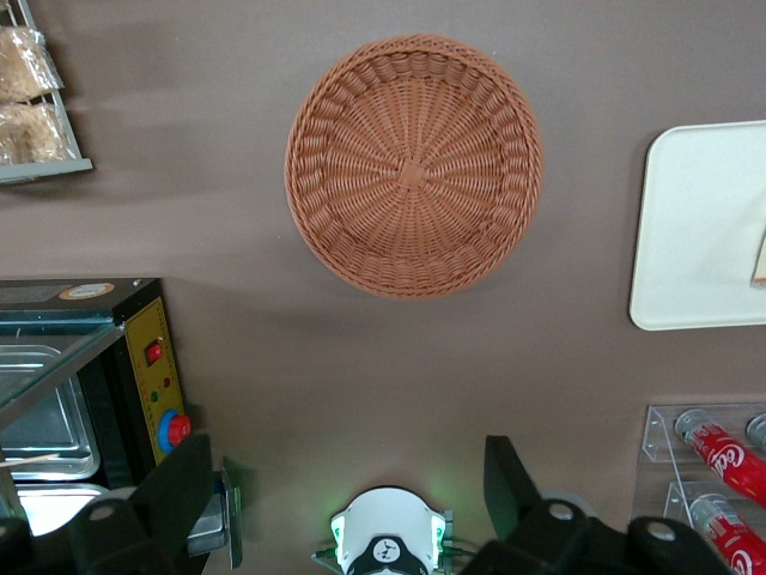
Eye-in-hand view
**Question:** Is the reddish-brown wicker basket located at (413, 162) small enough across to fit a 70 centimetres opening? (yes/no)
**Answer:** yes

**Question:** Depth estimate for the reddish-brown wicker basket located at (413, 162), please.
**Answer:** Looking through the camera, the reddish-brown wicker basket located at (413, 162) is about 56.4 centimetres away.

